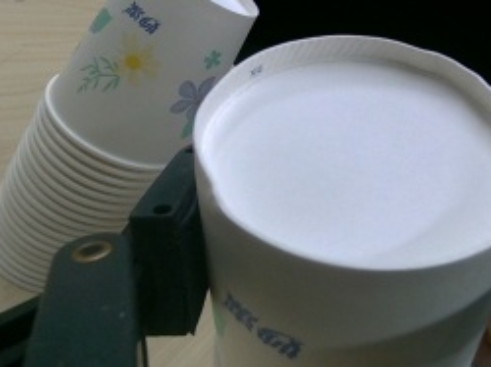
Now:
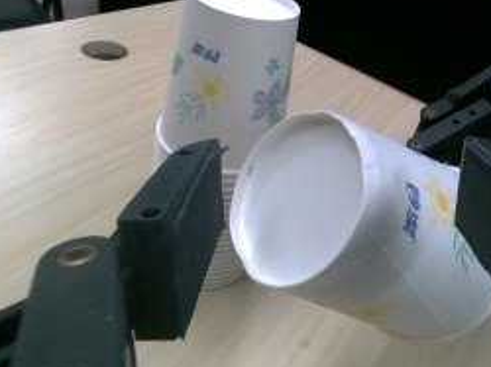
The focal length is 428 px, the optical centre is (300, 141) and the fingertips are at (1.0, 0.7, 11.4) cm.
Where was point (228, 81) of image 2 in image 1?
[158, 59]
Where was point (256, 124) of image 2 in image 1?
[173, 117]
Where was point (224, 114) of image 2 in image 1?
[140, 95]
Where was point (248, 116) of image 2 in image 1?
[167, 105]
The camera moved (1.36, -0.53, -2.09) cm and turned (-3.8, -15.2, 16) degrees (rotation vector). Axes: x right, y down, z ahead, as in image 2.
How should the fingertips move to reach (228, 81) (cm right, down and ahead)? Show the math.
In image 1: (158, 59)
Lens distortion: small
Without the rotation = (158, 59) rotated by (3.8, 15.2, -16) degrees = (254, 60)
Shift in x = 254 − 228 = 26 px
Pixels from centre = 254 − 300 = -46 px
Depth = (focal length × move right − pixels from centre × move ahead) / shift = (428 × 1.36 − (-46) × (-2.09)) / 26 = (582.08 − 96.14) / 26 = 485.94 / 26 = 18.7 cm
Right of the camera = (x − centre x) × depth / focal length = (228 − 300) × 18.7 / 428 = -3.1 cm
Down from the camera = (y − centre y) × depth / focal length = (81 − 141) × 18.7 / 428 = -2.6 cm
From the fingertips = (right, down, depth) − fingertips = (-3.1, -2.6, 18.7) − (1.0, 0.7, 11.4) = (-4.1, -3.3, 7.3) cm
Between the fingers? no
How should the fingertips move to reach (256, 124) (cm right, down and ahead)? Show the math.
In image 1: (173, 117)
Lens distortion: small
Without the rotation = (173, 117) rotated by (3.8, 15.2, -16) degrees = (283, 109)
Shift in x = 283 − 256 = 27 px
Pixels from centre = 283 − 300 = -17 px
Depth = (focal length × move right − pixels from centre × move ahead) / shift = (428 × 1.36 − (-17) × (-2.09)) / 27 = (582.08 − 35.53) / 27 = 546.55 / 27 = 20.2 cm
Right of the camera = (x − centre x) × depth / focal length = (256 − 300) × 20.2 / 428 = -2.1 cm
Down from the camera = (y − centre y) × depth / focal length = (124 − 141) × 20.2 / 428 = -0.8 cm
From the fingertips = (right, down, depth) − fingertips = (-2.1, -0.8, 20.2) − (1.0, 0.7, 11.4) = (-3.1, -1.5, 8.8) cm
Between the fingers? no
